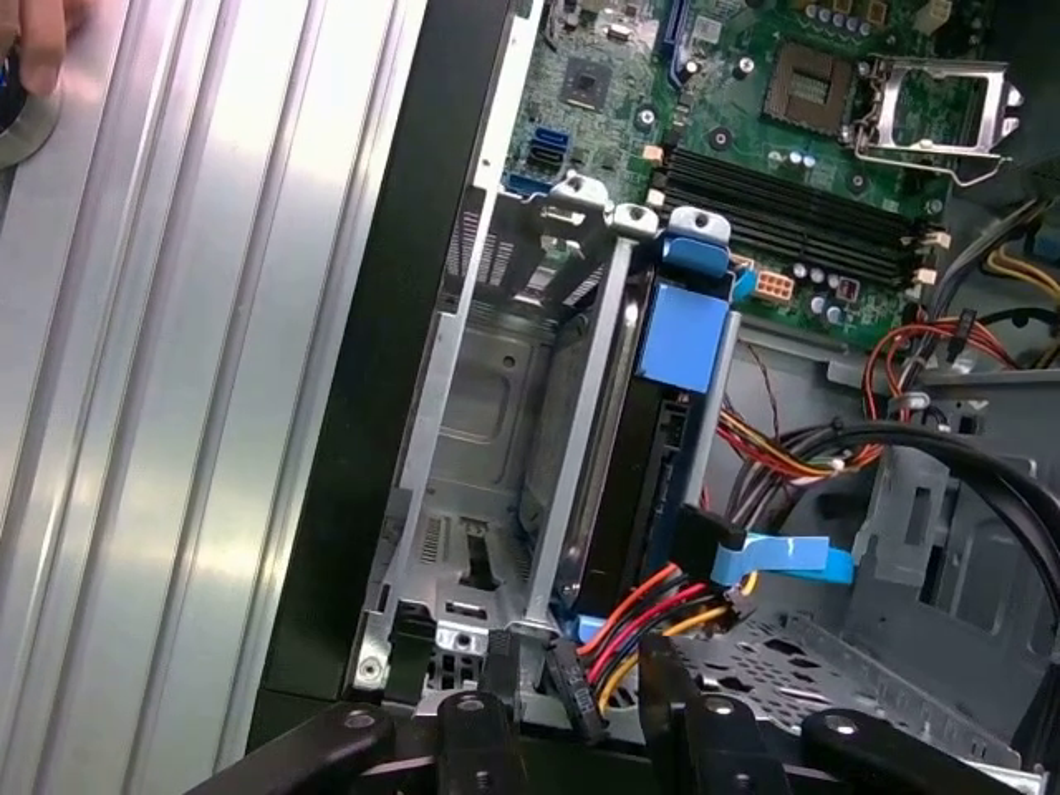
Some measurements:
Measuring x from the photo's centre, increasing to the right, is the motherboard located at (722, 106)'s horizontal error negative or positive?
Positive.
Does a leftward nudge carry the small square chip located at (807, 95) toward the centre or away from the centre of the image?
Toward the centre.
